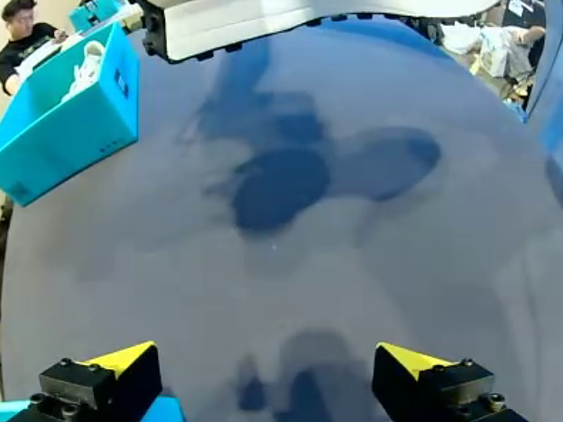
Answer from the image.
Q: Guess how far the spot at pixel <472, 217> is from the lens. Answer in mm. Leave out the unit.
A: 319
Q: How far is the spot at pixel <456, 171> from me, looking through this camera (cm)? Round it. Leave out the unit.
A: 36
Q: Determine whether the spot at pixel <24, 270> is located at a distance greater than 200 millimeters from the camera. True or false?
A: true
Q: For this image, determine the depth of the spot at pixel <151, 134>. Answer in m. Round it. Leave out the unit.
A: 0.47
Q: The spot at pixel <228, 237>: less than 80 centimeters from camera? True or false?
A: true
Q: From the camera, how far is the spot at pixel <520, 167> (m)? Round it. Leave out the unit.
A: 0.35
